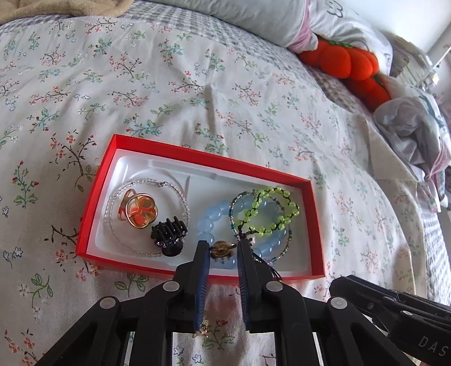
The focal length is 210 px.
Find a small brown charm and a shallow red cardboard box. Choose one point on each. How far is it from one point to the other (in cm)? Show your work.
Small brown charm: at (223, 248), depth ≈ 13.0 cm
Shallow red cardboard box: at (94, 196), depth ≈ 11.7 cm
Difference across the image ≈ 9.1 cm
Depth difference = 13.0 - 11.7 = 1.3 cm
Total distance = √(difference across the image² + depth difference²) = √(9.1² + 1.3²) = 9.2 cm
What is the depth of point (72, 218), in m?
0.139
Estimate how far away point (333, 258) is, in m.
0.235
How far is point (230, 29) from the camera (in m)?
0.485
